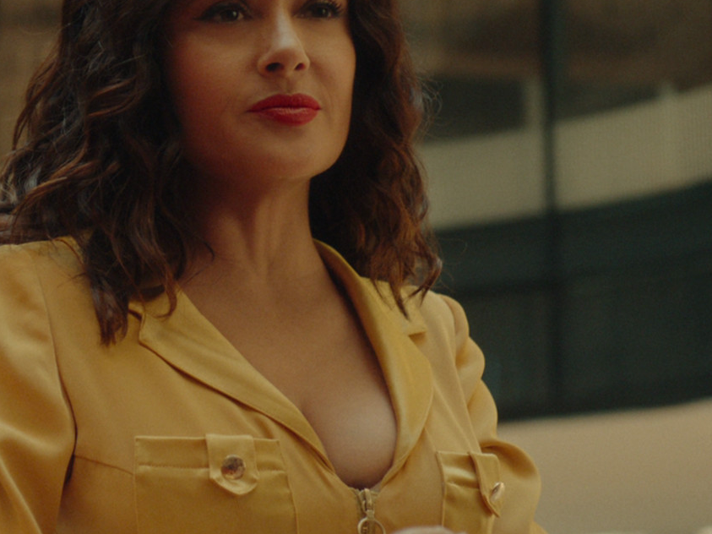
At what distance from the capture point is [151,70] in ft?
6.11

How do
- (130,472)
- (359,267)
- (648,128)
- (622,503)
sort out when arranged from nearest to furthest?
(130,472), (359,267), (648,128), (622,503)

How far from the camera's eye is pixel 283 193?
6.33 feet

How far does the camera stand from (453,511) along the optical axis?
1.73 metres

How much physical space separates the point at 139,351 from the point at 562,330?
8.23 m

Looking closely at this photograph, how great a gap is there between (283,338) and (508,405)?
807 cm

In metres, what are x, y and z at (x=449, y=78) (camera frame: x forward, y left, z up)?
(10.66, -0.64, 1.31)

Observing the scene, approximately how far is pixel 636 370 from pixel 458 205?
1.74 metres

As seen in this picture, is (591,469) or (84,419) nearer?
(84,419)

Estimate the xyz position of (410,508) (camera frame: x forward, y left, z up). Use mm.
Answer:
(1691, -57, -262)

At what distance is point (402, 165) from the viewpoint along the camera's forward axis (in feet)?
6.96

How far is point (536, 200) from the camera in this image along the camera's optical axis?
10.2 meters

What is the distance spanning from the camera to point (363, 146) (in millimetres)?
2134

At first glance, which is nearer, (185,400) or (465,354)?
(185,400)

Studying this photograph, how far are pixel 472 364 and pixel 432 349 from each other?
0.37 ft

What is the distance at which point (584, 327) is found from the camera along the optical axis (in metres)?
9.70

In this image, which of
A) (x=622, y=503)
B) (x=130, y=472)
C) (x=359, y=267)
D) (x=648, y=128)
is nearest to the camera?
(x=130, y=472)

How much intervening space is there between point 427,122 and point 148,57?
0.58 m

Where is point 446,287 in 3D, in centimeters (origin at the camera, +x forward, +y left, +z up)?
(940, -54, -12)

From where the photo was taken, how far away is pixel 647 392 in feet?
30.8

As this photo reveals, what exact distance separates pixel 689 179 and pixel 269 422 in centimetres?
827

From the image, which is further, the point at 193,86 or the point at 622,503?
the point at 622,503

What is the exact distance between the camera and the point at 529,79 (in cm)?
1049
